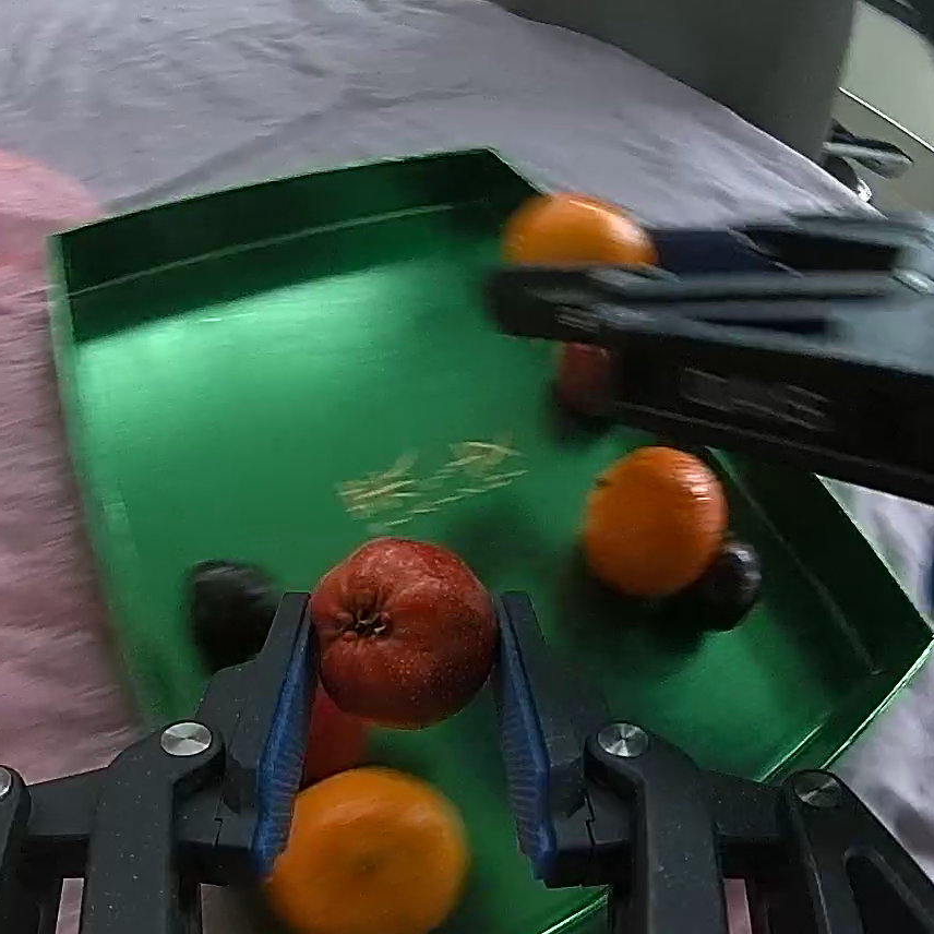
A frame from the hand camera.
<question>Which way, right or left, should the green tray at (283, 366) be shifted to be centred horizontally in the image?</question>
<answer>Right</answer>
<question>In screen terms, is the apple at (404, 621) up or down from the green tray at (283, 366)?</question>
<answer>Down</answer>
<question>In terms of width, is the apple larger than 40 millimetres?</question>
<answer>No</answer>
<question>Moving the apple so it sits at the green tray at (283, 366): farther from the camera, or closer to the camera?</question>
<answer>Farther</answer>
